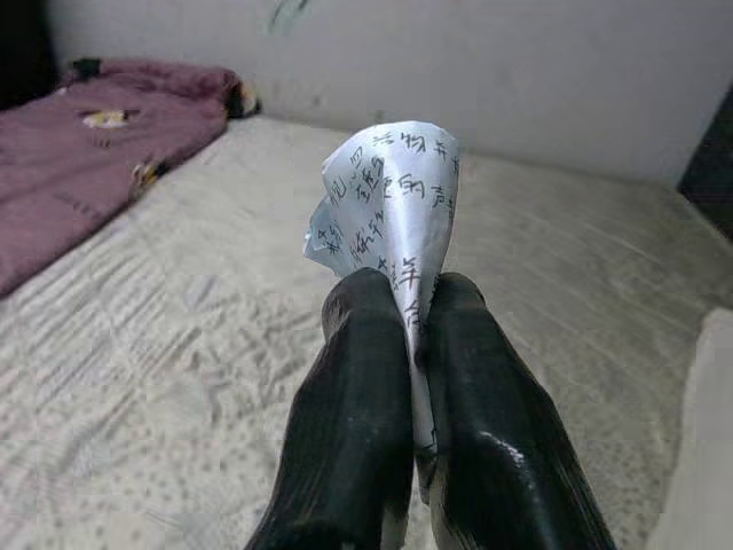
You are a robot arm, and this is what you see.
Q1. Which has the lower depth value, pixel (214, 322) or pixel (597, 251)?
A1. Pixel (214, 322)

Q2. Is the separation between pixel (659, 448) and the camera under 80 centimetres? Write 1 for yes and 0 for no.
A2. 1

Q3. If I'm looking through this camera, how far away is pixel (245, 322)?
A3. 61 centimetres

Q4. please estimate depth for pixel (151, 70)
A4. 121 centimetres

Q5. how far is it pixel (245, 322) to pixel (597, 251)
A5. 67 centimetres

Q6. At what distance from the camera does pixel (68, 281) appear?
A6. 64 centimetres

